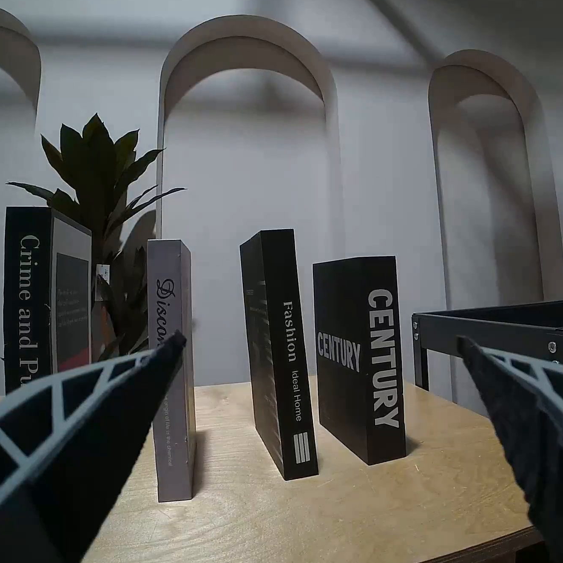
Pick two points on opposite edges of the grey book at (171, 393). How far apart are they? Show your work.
Real size: about 23.8 cm
Opposite edges: (167, 239), (175, 500)
Size in pixels = sqrt((175 - 167)^2 + (500 - 239)^2) = 261 px
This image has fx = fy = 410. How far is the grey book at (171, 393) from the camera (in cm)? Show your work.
Depth = focal length * real size / size in pixels = 410 * 23.8 / 261 = 37.4 cm
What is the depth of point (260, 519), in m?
0.320
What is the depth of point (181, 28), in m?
1.752
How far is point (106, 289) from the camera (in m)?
1.387
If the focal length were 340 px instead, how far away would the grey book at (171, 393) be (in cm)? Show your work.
Depth = focal length * real size / size in pixels = 340 * 23.8 / 261 = 31.0 cm
